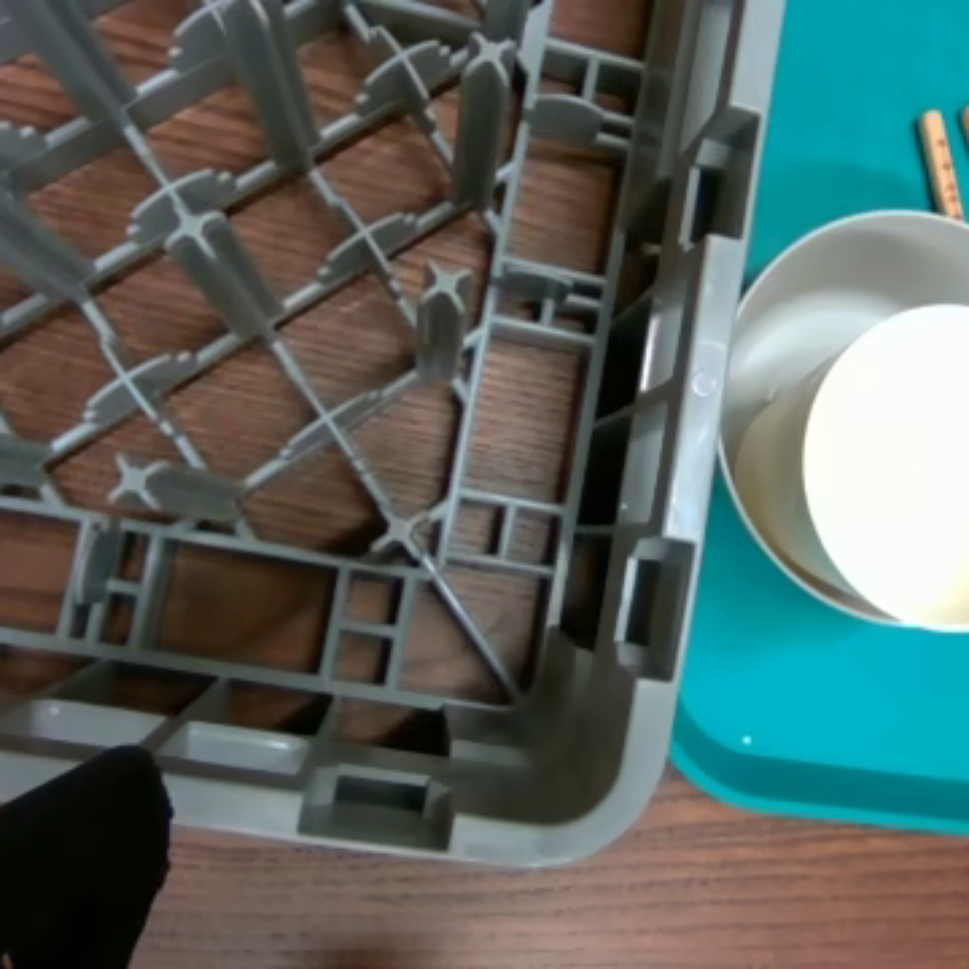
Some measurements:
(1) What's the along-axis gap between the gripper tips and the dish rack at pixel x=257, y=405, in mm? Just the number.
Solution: 175
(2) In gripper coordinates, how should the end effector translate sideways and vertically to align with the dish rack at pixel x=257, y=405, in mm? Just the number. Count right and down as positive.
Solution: (-96, 21)
